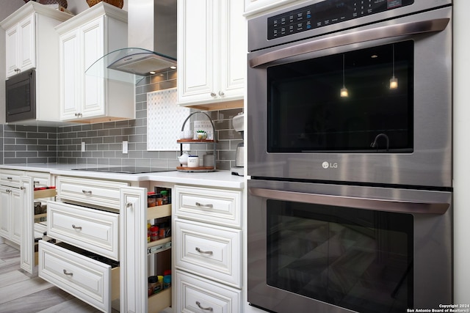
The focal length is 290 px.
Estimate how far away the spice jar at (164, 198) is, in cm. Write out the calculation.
Opposite edges: (163, 189), (165, 204)
Physical size ≈ 8.1 cm
Size in pixels = √((165 − 163)² + (204 − 189)²) = 15 px
Distance = focal length × physical size ÷ size in pixels = 290 × 8.1 ÷ 15 = 156.6 cm
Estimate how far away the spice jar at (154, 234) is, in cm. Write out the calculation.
Opposite edges: (154, 225), (155, 240)
Physical size ≈ 8.3 cm
Size in pixels = √((155 − 154)² + (240 − 225)²) = 15 px
Distance = focal length × physical size ÷ size in pixels = 290 × 8.3 ÷ 15 = 160.5 cm
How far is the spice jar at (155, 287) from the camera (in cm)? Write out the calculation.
Opposite edges: (152, 275), (152, 295)
Physical size ≈ 10.7 cm
Size in pixels = 295 − 275 = 20 px
Distance = focal length × physical size ÷ size in pixels = 290 × 10.7 ÷ 20 = 155.2 cm
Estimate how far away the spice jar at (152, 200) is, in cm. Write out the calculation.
Opposite edges: (151, 191), (151, 207)
Physical size ≈ 8.1 cm
Size in pixels = 207 − 191 = 16 px
Distance = focal length × physical size ÷ size in pixels = 290 × 8.1 ÷ 16 = 146.8 cm
